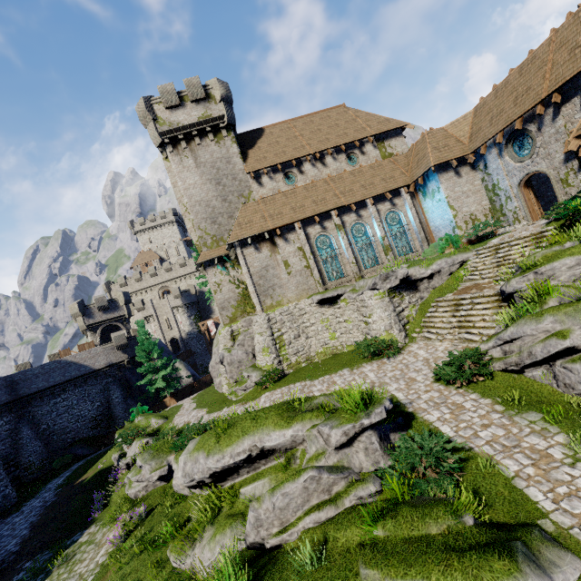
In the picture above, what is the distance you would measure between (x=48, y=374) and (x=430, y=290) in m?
38.6

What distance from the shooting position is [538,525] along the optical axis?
5.32 meters

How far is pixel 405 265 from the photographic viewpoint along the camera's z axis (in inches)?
759

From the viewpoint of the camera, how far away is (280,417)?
1023 cm

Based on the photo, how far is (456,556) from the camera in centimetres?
446

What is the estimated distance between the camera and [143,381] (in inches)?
1256

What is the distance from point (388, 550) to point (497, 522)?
232 centimetres

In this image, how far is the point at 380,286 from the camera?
17156mm

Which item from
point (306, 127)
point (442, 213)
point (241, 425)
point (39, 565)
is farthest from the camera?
point (306, 127)

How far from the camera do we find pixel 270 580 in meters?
5.81

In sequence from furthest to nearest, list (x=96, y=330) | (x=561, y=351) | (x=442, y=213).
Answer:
(x=96, y=330)
(x=442, y=213)
(x=561, y=351)

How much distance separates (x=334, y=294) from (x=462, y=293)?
7.46 meters

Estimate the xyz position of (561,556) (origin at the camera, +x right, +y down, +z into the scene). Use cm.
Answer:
(430, 423, 461)

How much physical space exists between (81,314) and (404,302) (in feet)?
129

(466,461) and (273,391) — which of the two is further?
(273,391)

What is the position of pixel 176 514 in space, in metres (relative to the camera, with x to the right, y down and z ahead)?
(-4.93, 9.68, 12.57)

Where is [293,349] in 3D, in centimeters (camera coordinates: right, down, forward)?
(23, 423, 2066)

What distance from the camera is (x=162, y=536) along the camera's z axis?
36.5 ft

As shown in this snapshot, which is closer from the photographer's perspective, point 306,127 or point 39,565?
point 39,565

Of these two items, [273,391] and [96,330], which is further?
[96,330]

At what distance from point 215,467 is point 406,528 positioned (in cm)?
746

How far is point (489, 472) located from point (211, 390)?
78.8ft

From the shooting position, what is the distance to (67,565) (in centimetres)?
1266
